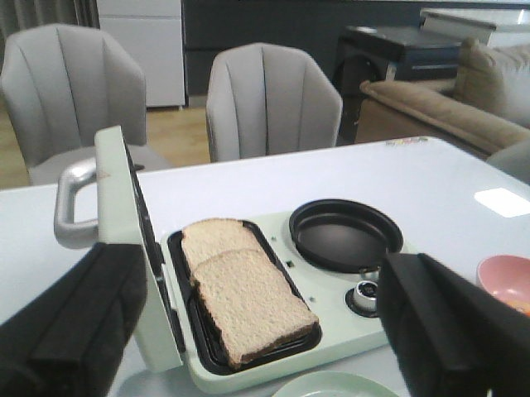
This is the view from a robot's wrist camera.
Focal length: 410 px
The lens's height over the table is 42.5 centimetres.
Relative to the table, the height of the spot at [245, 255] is 9.0 centimetres.
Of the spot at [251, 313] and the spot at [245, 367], the spot at [245, 367] is lower.
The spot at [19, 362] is 36.5 centimetres above the table.
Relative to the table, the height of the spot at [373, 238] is 5.6 centimetres.
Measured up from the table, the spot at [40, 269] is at 0.0 centimetres.
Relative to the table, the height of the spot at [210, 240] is 6.9 centimetres.
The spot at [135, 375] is 0.0 centimetres above the table.
